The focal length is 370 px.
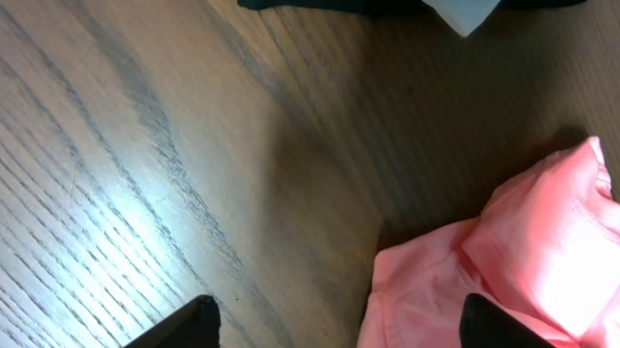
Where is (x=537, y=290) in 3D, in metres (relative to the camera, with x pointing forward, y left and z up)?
(0.174, -0.112, -0.057)

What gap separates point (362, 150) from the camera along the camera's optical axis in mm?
181

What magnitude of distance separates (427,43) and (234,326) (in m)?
0.17

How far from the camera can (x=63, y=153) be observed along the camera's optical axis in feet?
0.53

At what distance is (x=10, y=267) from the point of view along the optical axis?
165mm

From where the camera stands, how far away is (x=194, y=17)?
0.535ft

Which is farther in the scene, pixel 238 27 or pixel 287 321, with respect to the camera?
pixel 287 321

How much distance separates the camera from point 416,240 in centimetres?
18.8

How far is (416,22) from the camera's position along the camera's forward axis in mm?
177

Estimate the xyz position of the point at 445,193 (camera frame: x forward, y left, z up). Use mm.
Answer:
(191, -72, -10)

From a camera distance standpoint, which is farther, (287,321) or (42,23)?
(287,321)

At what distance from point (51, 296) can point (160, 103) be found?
0.10m

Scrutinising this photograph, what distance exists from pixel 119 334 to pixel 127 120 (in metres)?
0.10

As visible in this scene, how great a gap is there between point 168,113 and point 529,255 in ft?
0.59

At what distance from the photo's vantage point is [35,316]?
0.17 meters

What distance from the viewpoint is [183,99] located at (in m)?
0.17

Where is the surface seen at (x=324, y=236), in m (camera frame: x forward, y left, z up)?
(0.184, -0.008, -0.031)

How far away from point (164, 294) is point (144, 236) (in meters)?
0.03

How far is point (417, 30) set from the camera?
17.8cm

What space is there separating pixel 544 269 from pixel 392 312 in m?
0.08
